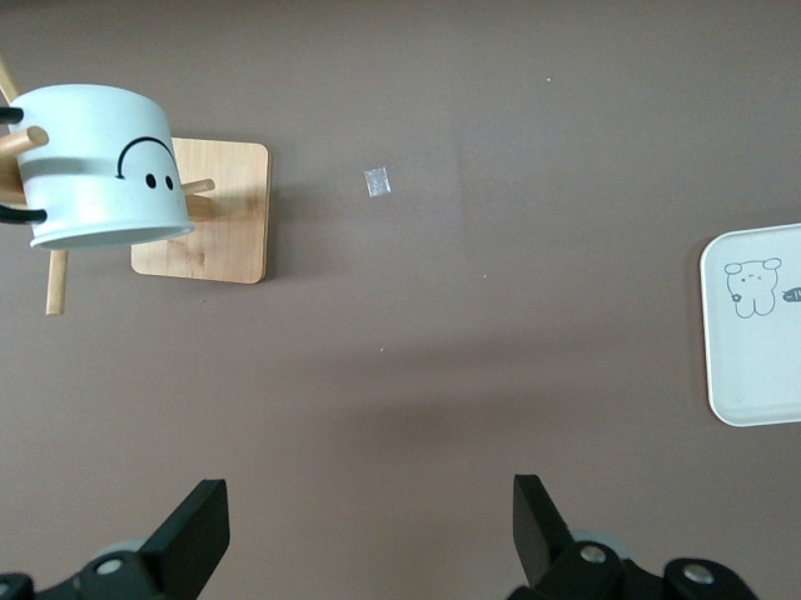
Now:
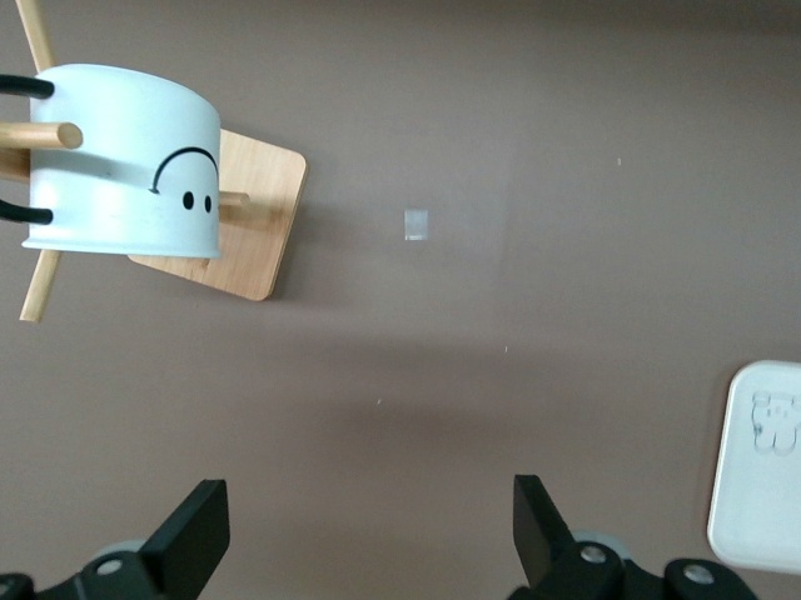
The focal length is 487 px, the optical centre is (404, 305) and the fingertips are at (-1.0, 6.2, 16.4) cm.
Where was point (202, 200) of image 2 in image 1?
[163, 179]
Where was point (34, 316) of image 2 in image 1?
[56, 309]
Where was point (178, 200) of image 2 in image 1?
[142, 182]
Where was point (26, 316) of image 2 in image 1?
[51, 310]
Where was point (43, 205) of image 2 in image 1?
[38, 207]
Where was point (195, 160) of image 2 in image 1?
[149, 147]
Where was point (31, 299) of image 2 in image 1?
[51, 296]
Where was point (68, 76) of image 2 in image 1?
[32, 100]
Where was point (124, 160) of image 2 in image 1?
[91, 156]
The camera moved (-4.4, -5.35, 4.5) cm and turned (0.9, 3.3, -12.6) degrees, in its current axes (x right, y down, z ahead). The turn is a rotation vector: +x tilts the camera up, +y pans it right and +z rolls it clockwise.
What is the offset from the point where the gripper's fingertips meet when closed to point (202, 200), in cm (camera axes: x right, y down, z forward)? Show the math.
Same point in image 1: (163, 179)
Lens distortion: small
Without the rotation = (163, 179) rotated by (-0.9, -3.3, 12.6) degrees = (162, 130)
Parallax in y = 130 - 200 = -70 px
Pixels from centre = 130 - 305 = -175 px
Depth = (focal length × move down - pixels from centre × move ahead) / parallax = (487 × (-5.35) - (-175) × 4.5) / (-70) = (-2605.45 - (-787.5)) / (-70) = -1817.95 / (-70) = 26.0 cm
Right of the camera = (x - centre x) × depth / focal length = (202 - 404) × 26.0 / 487 = -10.8 cm
Down from the camera = (y - centre y) × depth / focal length = (200 - 305) × 26.0 / 487 = -5.6 cm
From the fingertips = (right, down, depth) - fingertips = (-10.8, -5.6, 26.0) - (-1.0, 6.2, 16.4) = (-9.8, -11.8, 9.6) cm
Would the fingertips close on that exact spot? no
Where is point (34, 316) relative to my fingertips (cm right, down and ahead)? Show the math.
Same point in image 1: (56, 309)
Lens distortion: small
Without the rotation = (56, 309) rotated by (-0.9, -3.3, 12.6) degrees = (19, 234)
Parallax in y = 234 - 316 = -82 px
Pixels from centre = 234 - 305 = -71 px
Depth = (focal length × move down - pixels from centre × move ahead) / parallax = (487 × (-5.35) - (-71) × 4.5) / (-82) = (-2605.45 - (-319.5)) / (-82) = -2285.95 / (-82) = 27.9 cm
Right of the camera ≈ -21.5 cm
Down from the camera ≈ 0.7 cm
From the fingertips = (right, down, depth) - fingertips = (-21.5, 0.7, 27.9) - (-1.0, 6.2, 16.4) = (-20.5, -5.5, 11.5) cm
Would the fingertips close on that exact spot? no
